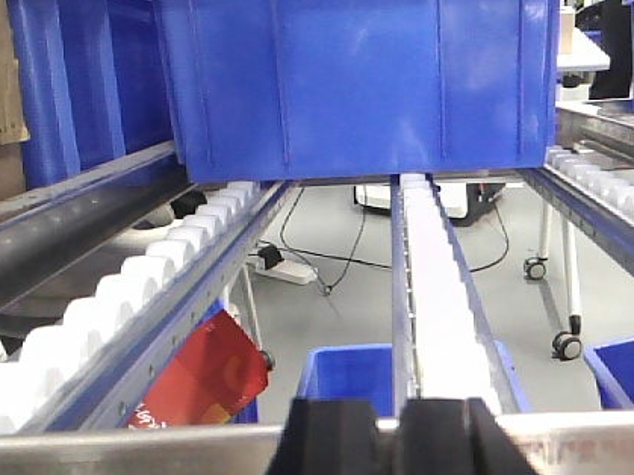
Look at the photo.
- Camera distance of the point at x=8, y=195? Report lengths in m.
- About 0.54 metres.
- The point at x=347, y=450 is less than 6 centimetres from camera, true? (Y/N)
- N
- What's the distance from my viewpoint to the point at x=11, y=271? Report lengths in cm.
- 45 centimetres, roughly.
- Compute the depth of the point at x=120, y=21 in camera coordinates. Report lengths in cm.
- About 68 centimetres.
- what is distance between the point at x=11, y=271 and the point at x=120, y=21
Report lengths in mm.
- It's about 310 millimetres.
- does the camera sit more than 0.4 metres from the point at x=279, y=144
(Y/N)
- Y
